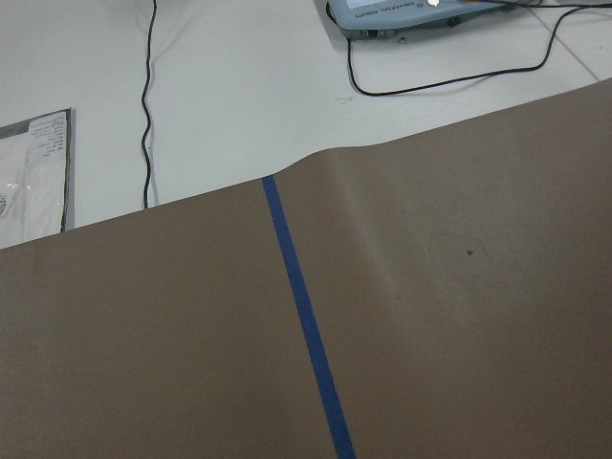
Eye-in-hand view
What's the extra depth of the spot at pixel column 293, row 66 beyond the spot at pixel column 217, row 292?
[A] 69 mm
[B] 139 mm
[C] 282 mm
[D] 34 mm
=> [C]
What's the extra depth of the spot at pixel column 547, row 227 beyond the spot at pixel column 252, row 425?
[A] 47 mm
[B] 99 mm
=> [A]
What's the extra depth of the spot at pixel column 388, row 40 beyond the spot at pixel column 564, row 199?
[A] 135 mm
[B] 278 mm
=> [B]
Let me know the depth of the spot at pixel column 557, row 115.
[A] 364 mm
[B] 248 mm
[C] 170 mm
[D] 533 mm
=> [A]
What is the true 3D distance from the spot at pixel column 252, row 425 to the spot at pixel column 564, row 199?
[A] 266 mm
[B] 160 mm
=> [A]
Report the point-to-point distance between the spot at pixel column 547, row 227 and the spot at pixel column 557, row 115.
[A] 30 mm
[B] 58 mm
[C] 215 mm
[D] 112 mm
=> [D]
